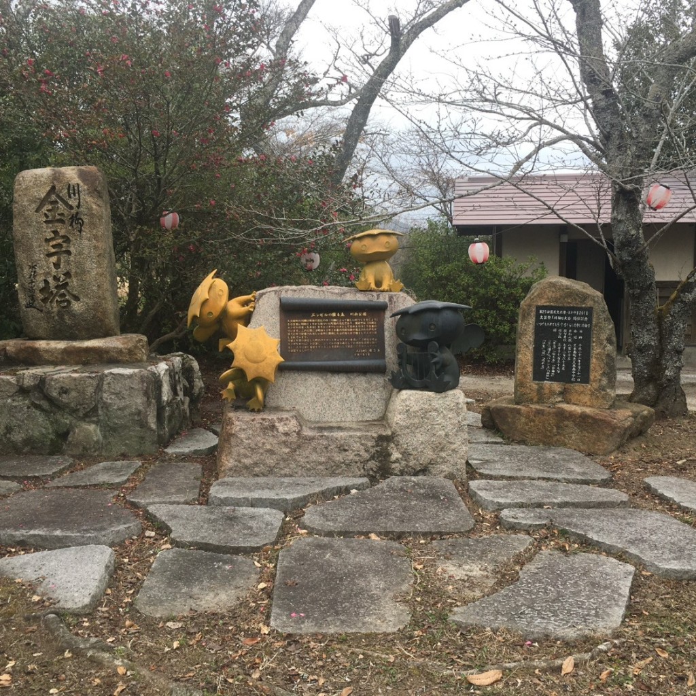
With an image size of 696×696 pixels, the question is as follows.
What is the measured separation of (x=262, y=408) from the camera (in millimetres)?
4391

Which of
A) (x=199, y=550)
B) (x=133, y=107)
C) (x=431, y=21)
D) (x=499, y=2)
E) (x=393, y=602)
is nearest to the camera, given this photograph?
(x=393, y=602)

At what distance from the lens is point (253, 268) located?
7594mm

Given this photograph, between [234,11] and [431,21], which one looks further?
[431,21]

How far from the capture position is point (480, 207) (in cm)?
1132

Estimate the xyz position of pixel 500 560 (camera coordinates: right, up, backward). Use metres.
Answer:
(0.70, -0.97, -2.92)

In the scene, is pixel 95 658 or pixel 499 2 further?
pixel 499 2

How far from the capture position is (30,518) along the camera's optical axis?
329cm

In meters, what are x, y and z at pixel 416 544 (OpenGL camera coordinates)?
(0.33, -0.96, -3.12)

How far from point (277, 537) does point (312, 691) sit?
1.19 m

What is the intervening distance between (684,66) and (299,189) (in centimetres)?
410

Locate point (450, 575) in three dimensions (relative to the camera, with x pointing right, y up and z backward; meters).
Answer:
(0.45, -0.99, -2.77)

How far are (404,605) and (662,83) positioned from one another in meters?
5.82

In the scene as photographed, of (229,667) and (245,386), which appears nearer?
(229,667)

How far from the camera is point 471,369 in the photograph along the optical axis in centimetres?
1116

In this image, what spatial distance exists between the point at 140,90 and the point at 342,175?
5.21 meters

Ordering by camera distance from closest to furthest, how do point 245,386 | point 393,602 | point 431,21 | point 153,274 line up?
point 393,602 < point 245,386 < point 153,274 < point 431,21

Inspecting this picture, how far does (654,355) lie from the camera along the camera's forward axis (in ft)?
20.9

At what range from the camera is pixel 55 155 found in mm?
7086

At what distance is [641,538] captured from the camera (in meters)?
3.10

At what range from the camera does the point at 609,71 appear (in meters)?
6.06

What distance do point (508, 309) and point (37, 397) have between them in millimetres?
8055

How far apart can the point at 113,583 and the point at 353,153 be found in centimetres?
1122
